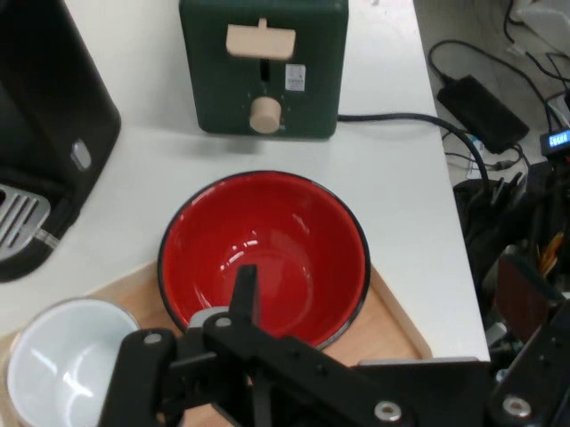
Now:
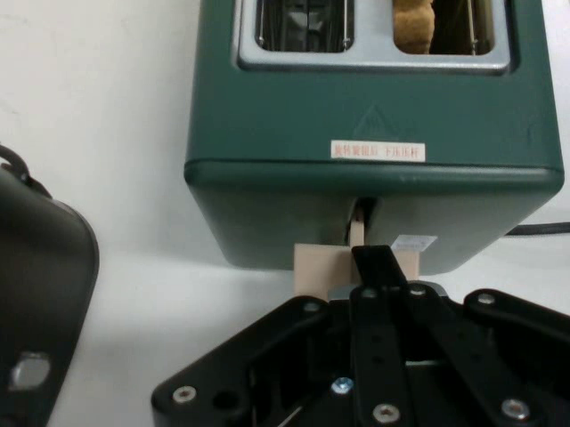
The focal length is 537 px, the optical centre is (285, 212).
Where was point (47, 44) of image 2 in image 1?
[96, 21]
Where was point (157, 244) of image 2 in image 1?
[156, 122]
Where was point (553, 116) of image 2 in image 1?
out of view
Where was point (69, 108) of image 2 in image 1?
[107, 53]
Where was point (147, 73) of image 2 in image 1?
[157, 37]
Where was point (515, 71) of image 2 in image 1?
out of view
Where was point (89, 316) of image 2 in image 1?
[112, 156]
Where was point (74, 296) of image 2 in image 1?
[106, 134]
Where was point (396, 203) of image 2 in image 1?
[277, 25]
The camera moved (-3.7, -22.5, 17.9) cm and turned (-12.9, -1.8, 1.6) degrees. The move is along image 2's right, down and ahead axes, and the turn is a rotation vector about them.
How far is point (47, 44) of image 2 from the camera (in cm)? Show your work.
Same point in image 1: (96, 21)
Lens distortion: small
With the camera's turn undone = (96, 21) rotated by (12.9, 1.8, -1.6) degrees = (87, -121)
Parallax in y = -121 − 44 = -165 px
Pixels from centre = -121 − 212 = -333 px
Depth = (focal length × move down − pixels from centre × move ahead) / parallax = (537 × (-22.5) − (-333) × 17.9) / (-165) = (-12082.5 − (-5960.7)) / (-165) = -6121.8 / (-165) = 37.1 cm
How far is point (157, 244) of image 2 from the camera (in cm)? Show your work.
Same point in image 1: (156, 122)
Lens distortion: small
With the camera's turn undone = (156, 122) rotated by (12.9, 1.8, -1.6) degrees = (162, -5)
Parallax in y = -5 − 244 = -249 px
Pixels from centre = -5 − 212 = -217 px
Depth = (focal length × move down − pixels from centre × move ahead) / parallax = (537 × (-22.5) − (-217) × 17.9) / (-249) = (-12082.5 − (-3884.3)) / (-249) = -8198.2 / (-249) = 32.9 cm
